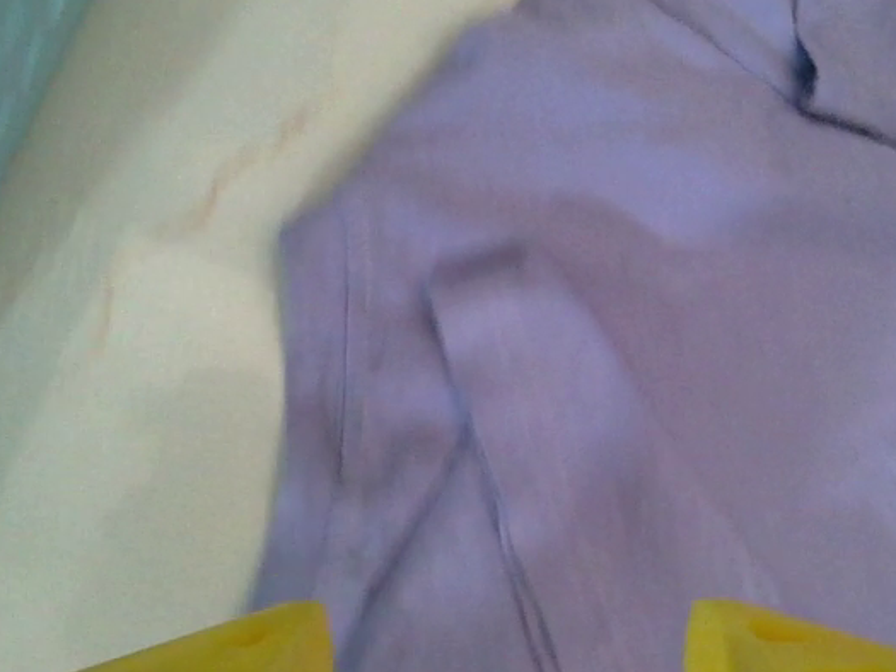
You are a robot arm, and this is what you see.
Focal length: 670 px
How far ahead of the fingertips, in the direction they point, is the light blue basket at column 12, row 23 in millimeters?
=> 69 millimeters
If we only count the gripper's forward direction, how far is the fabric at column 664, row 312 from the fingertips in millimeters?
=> 144 millimeters
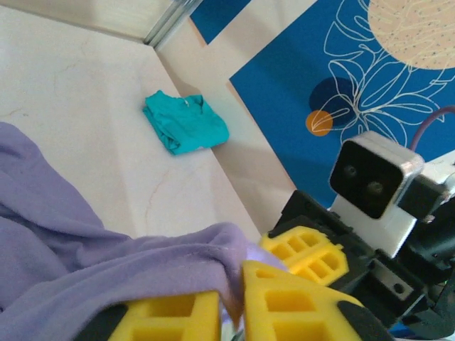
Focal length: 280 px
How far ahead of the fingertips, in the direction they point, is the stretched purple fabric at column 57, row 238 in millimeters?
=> 190 millimeters
